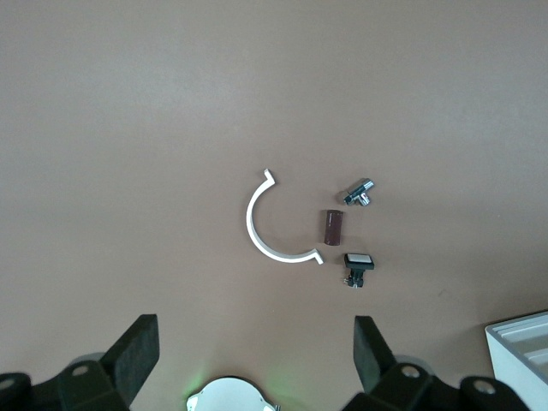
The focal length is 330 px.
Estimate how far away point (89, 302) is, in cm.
67.5
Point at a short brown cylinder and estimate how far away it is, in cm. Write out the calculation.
Pixel: (334, 222)
Endpoints: (332, 245), (335, 210)
Size in pixels = sqrt((335 - 332)**2 + (245 - 210)**2) = 35 px
Physical size ~ 6.4 cm
Distance = focal length * physical size / size in pixels = 330 * 6.4 / 35 = 60.3 cm
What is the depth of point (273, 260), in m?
0.639
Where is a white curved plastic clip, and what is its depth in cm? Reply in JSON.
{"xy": [276, 256], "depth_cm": 61.4}
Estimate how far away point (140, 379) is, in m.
0.131
